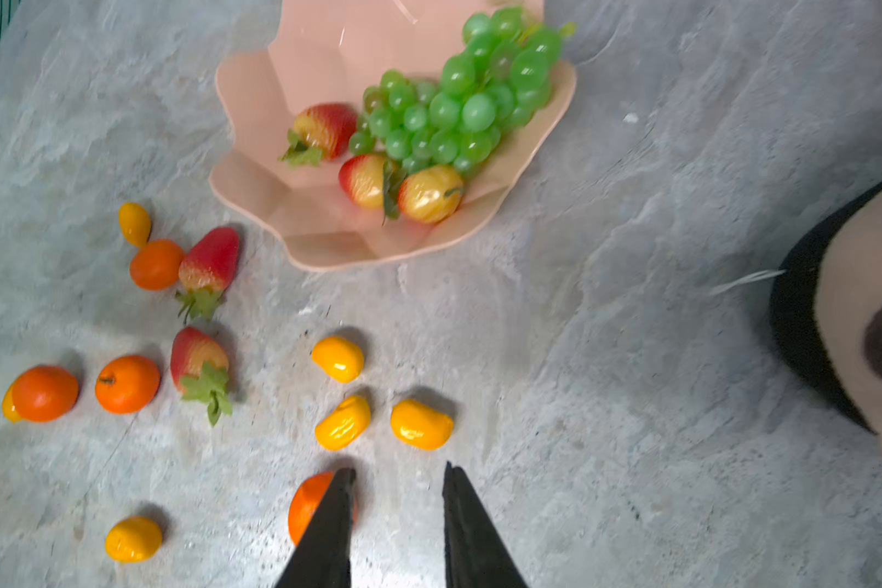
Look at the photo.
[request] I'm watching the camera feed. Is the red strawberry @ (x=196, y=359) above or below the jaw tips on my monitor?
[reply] above
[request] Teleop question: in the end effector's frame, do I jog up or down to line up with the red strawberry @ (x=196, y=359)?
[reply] down
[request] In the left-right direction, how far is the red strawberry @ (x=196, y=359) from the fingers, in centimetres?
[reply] left 14.2 cm
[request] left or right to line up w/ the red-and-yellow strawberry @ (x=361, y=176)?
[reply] left
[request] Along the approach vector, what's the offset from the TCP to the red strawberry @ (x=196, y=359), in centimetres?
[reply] 15.1 cm
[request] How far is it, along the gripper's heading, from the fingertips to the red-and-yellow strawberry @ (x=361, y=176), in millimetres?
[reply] 202 mm
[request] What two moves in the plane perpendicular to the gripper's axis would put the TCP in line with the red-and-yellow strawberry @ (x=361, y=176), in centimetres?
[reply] left 2.3 cm / up 3.0 cm
